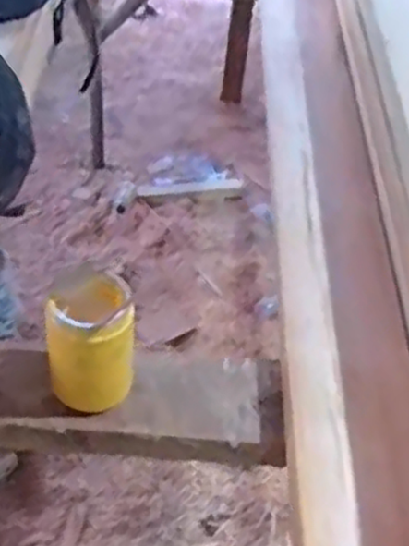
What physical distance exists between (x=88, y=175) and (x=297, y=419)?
1885mm

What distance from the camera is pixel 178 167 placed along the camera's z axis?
2592 mm

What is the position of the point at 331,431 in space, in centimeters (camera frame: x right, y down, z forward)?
(14.1, 17.8, 79.0)

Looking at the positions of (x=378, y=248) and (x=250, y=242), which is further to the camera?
(x=250, y=242)

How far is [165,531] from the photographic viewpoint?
61.26 inches

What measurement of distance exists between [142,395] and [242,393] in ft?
0.398

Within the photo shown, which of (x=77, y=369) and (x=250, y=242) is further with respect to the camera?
(x=250, y=242)

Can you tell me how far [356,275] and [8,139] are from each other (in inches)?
18.80

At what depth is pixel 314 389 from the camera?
32.68 inches

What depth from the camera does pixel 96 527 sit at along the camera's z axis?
155.8 centimetres

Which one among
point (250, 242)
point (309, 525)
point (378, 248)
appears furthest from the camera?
point (250, 242)

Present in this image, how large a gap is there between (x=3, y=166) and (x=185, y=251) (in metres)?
1.452

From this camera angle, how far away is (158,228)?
2.301 metres

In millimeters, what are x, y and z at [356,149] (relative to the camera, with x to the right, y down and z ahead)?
(241, -194, 1180)

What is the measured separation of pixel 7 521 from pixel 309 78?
1126 millimetres

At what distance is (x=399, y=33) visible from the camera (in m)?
1.168

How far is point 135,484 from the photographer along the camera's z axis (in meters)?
1.632

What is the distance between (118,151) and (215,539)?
4.875 ft

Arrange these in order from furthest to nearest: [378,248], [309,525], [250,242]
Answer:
[250,242] > [378,248] > [309,525]

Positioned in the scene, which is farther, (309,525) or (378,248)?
(378,248)

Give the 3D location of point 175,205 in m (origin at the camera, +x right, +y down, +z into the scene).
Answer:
(-0.096, -0.216, 2.390)

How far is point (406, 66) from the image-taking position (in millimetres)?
1086

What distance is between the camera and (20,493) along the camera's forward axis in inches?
63.11
